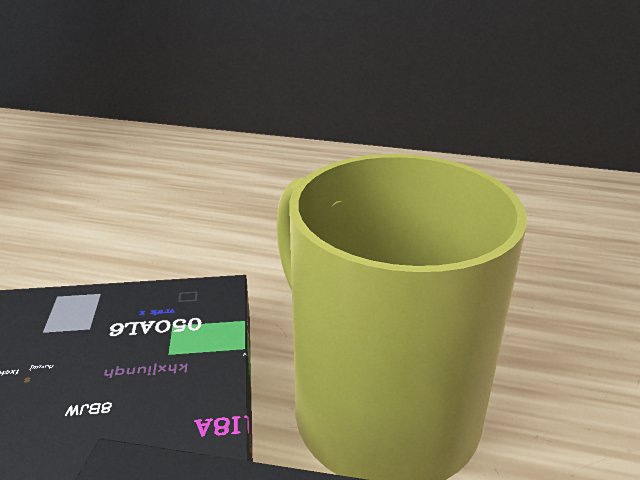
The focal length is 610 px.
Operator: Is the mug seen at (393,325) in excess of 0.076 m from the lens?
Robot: Yes
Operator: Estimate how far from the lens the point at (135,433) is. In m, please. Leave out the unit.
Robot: 0.22
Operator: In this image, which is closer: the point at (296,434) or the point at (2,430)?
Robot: point at (2,430)
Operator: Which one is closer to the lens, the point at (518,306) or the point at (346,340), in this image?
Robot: point at (346,340)
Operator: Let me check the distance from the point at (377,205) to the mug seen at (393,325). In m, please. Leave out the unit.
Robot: 0.07
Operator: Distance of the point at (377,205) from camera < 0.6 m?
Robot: Yes
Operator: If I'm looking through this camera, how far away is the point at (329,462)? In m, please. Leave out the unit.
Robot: 0.23
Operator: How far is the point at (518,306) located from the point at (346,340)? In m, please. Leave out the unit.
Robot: 0.16
